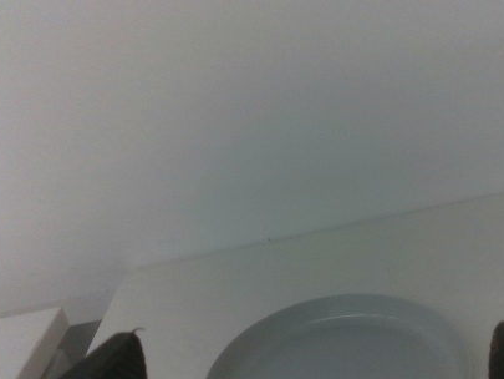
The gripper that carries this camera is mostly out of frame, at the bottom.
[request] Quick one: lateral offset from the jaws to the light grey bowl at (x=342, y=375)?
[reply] Right: 2.8 cm
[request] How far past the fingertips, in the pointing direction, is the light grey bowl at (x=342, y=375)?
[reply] Approximately 24.6 cm
